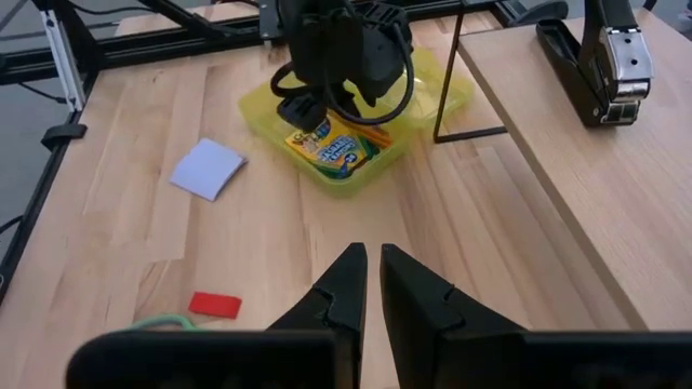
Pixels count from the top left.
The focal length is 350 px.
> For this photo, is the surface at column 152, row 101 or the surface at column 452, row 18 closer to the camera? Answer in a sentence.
The surface at column 152, row 101 is in front.
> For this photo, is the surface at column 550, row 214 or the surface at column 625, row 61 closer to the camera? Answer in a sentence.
The surface at column 625, row 61 is in front.
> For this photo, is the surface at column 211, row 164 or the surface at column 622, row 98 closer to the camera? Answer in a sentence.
The surface at column 622, row 98 is in front.
